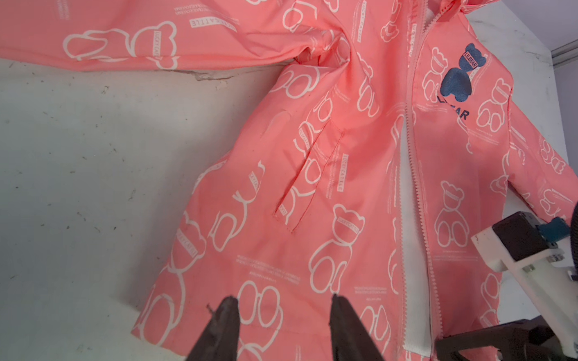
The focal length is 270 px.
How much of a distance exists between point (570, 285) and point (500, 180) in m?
0.192

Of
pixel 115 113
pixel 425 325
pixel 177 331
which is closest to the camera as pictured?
pixel 177 331

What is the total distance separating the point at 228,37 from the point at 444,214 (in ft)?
0.941

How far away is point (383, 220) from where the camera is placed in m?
0.258

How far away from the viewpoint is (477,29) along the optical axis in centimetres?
48.1

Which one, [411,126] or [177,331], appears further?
[411,126]

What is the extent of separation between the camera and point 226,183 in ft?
0.604

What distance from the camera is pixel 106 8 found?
17.2 centimetres

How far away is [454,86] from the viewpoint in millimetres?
343

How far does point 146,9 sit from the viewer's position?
175mm

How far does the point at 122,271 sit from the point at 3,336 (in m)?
0.056

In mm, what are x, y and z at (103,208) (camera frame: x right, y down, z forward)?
(-116, 16, 176)

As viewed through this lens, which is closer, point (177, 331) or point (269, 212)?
point (177, 331)

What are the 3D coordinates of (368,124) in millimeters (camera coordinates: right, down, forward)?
(78, -52, 263)

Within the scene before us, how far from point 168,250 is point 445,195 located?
0.295m

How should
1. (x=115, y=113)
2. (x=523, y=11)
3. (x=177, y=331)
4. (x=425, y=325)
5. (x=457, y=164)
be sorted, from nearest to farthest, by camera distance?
(x=177, y=331)
(x=115, y=113)
(x=425, y=325)
(x=457, y=164)
(x=523, y=11)

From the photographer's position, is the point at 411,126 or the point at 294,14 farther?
the point at 411,126

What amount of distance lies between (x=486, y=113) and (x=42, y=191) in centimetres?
46.8

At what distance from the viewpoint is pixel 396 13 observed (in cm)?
31.4

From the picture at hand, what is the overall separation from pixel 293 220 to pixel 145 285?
0.352ft

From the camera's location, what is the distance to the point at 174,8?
18.0 centimetres

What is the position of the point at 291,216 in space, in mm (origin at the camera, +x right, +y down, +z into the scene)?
(2, 26, 220)

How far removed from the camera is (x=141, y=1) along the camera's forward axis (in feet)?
0.578
